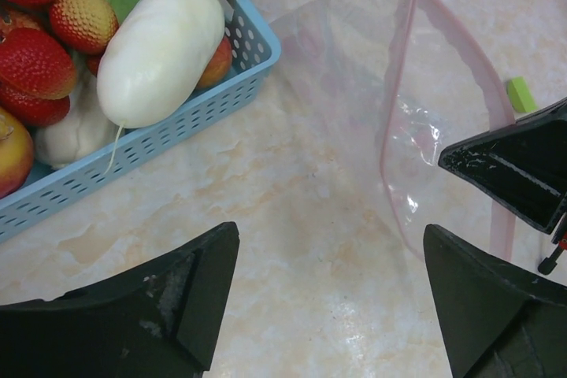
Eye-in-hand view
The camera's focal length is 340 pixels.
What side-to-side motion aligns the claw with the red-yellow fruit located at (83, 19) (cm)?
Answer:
Measured left/right from the fingertips, the red-yellow fruit located at (83, 19) sits 14.8 centimeters to the left.
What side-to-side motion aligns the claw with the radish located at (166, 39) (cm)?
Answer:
Measured left/right from the fingertips, the radish located at (166, 39) sits 10.4 centimeters to the left.
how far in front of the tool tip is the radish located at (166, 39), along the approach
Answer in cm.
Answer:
In the gripper's forward direction, the gap from the tips to the radish located at (166, 39) measures 13.0 centimeters.
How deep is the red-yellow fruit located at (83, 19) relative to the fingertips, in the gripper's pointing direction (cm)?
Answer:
In the gripper's forward direction, the gap from the tips to the red-yellow fruit located at (83, 19) measures 12.7 centimeters.
